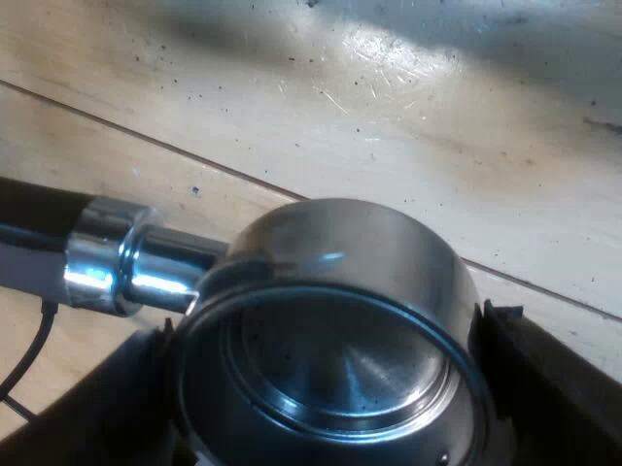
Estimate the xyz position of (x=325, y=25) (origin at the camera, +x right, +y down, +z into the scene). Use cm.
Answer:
(0.2, -7.9, 21.7)

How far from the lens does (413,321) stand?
0.10 metres

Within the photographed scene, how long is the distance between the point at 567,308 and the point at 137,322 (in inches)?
9.54

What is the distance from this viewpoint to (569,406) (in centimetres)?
8.0

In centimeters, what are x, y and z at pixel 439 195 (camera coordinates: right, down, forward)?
(4.6, -1.9, 23.0)

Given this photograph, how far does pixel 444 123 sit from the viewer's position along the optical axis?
8.48 inches

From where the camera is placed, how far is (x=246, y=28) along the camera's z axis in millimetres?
232

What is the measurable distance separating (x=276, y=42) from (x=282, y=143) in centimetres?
4.1

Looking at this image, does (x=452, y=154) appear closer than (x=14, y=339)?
Yes

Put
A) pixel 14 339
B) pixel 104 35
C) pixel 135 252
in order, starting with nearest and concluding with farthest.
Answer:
pixel 135 252 < pixel 104 35 < pixel 14 339

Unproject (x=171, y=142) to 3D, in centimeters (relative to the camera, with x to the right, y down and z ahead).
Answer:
(-6.9, -4.7, 27.7)

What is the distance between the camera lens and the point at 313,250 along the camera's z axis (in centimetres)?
10.4

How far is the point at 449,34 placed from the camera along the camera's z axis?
20.0 centimetres

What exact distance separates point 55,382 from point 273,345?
36.9 centimetres

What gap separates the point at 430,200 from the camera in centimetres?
23.3

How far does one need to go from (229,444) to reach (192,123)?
0.18 m

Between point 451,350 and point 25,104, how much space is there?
0.937ft

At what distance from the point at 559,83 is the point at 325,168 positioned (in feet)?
0.31

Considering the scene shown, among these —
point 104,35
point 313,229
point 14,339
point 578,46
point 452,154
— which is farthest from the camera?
point 14,339

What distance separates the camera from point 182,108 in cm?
26.5

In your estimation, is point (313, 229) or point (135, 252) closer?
point (313, 229)

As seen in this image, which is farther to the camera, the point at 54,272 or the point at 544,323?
the point at 544,323

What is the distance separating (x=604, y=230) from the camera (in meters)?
0.21
